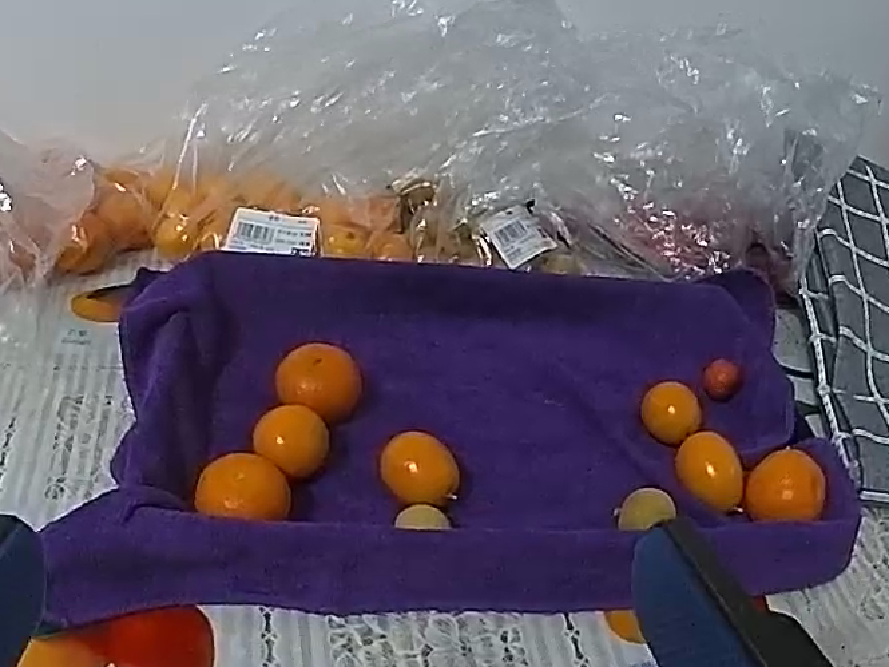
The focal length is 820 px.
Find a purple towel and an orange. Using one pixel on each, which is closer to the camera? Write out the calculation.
Purple towel: at (527, 373), depth: about 45.1 cm
Orange: at (320, 378), depth: about 39.6 cm
Comparison: 39.6 < 45.1
Closer: orange
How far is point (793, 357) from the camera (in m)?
0.487
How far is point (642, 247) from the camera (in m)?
0.529
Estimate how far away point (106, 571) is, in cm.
30.1
